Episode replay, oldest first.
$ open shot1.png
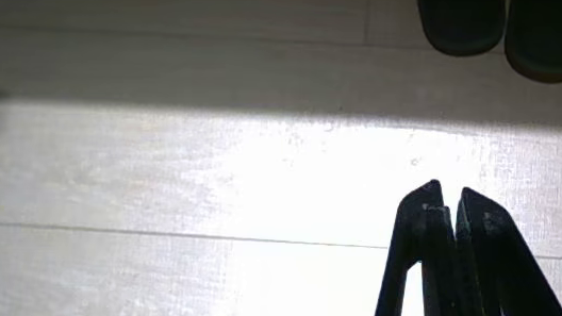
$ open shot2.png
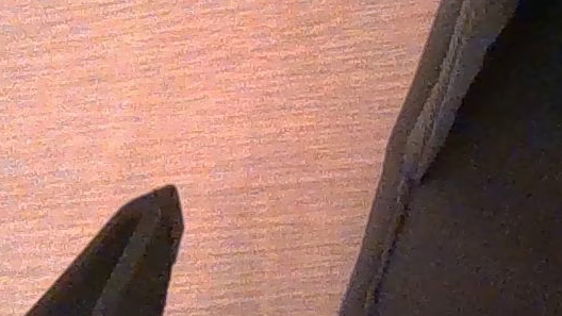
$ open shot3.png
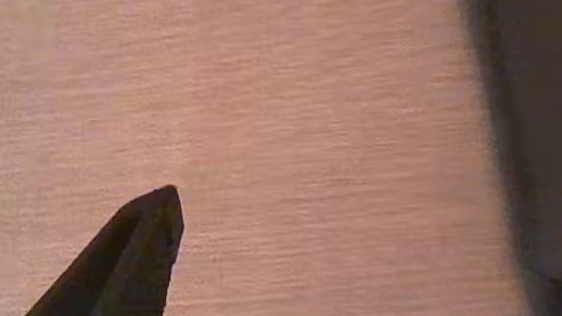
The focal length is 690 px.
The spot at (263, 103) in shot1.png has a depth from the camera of 0.671 m.
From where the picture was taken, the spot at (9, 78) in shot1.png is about 0.719 m away.
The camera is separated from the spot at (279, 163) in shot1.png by 0.652 m.
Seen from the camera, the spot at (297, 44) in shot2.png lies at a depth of 0.182 m.
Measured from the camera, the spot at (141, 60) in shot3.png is 0.221 m away.
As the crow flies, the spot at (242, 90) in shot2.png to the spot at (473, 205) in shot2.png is 0.081 m.
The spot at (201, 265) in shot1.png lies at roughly 0.636 m from the camera.
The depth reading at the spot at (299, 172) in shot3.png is 0.200 m.
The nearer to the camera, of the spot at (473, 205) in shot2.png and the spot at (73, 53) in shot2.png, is the spot at (473, 205) in shot2.png.
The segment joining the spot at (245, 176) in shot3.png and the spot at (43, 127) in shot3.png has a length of 0.066 m.
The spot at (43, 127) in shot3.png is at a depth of 0.223 m.
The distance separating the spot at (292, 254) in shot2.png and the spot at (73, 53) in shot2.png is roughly 0.084 m.
